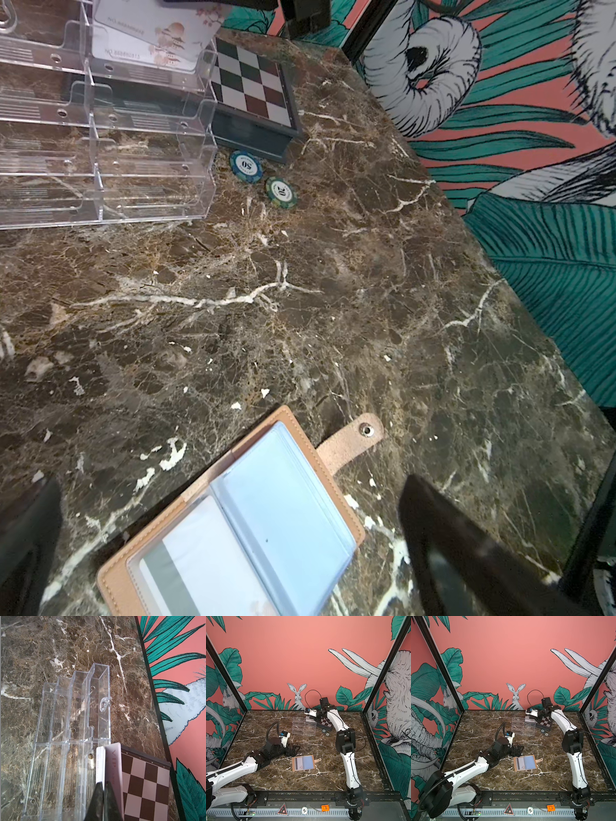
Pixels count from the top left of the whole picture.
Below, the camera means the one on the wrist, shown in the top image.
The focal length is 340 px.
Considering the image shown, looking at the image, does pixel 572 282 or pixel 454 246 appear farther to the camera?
pixel 572 282

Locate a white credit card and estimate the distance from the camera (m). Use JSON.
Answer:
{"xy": [150, 38], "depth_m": 0.235}

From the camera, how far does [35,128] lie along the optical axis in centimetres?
21.2

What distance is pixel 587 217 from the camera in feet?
1.958

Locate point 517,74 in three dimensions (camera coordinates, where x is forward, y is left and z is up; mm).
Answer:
(595, -300, 326)

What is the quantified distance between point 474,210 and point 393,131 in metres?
0.195

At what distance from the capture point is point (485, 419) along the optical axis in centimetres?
42.8

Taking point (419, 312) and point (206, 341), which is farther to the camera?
point (419, 312)

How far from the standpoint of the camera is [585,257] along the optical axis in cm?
61.1

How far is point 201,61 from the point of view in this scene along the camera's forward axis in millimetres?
268

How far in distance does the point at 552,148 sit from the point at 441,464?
0.481 meters

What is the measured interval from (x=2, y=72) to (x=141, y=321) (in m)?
0.180

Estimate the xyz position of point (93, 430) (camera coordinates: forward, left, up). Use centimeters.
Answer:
(19.3, 13.4, -7.2)

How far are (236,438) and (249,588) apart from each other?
8.1cm

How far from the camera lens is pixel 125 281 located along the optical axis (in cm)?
24.2

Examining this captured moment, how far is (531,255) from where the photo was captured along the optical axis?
65.1 cm

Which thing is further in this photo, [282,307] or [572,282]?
[572,282]

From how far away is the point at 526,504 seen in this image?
1.329ft
